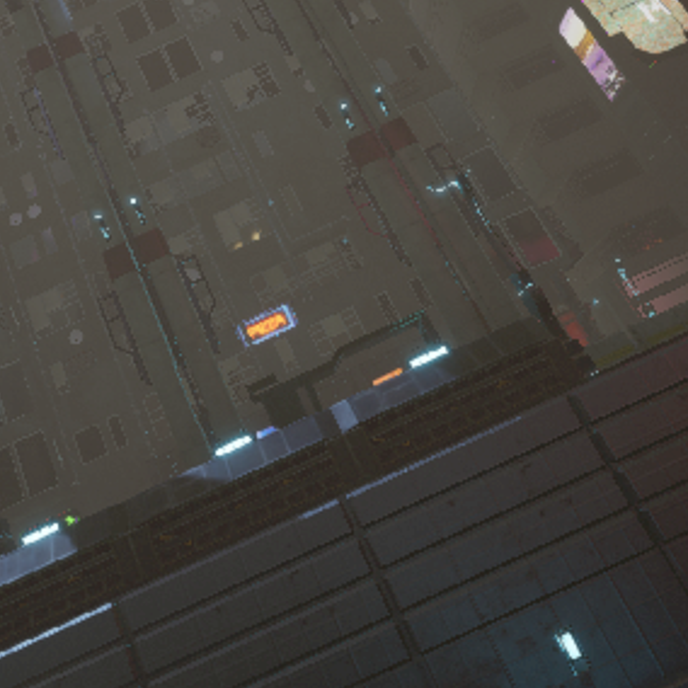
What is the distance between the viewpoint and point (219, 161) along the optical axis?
34363mm

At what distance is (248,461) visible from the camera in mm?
20763

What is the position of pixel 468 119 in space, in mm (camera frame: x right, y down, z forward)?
(5018, -9440, 32379)

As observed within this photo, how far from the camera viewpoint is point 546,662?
64.0ft

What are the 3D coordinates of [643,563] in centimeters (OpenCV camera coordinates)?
(641, 462, 1994)

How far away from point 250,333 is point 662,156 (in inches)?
738

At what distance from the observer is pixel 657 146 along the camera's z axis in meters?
34.3

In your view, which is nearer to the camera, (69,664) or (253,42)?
(69,664)

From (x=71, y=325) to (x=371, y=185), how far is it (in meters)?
14.5

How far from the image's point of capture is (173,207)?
1338 inches

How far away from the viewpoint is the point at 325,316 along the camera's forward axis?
105 ft

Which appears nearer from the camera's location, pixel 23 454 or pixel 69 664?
pixel 69 664

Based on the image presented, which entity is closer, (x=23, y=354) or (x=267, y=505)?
(x=267, y=505)

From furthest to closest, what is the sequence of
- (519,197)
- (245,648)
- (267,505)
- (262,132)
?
1. (262,132)
2. (519,197)
3. (267,505)
4. (245,648)

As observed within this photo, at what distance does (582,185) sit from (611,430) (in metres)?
18.7

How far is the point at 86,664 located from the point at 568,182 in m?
28.6

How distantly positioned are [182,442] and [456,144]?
16.6m

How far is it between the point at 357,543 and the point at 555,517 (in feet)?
15.0

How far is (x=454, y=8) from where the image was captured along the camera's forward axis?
37534 millimetres

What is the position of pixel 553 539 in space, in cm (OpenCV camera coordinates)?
(451, 418, 1977)

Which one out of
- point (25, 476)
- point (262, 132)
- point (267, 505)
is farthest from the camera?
point (262, 132)

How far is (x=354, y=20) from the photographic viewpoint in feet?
108

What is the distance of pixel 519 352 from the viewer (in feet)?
69.6
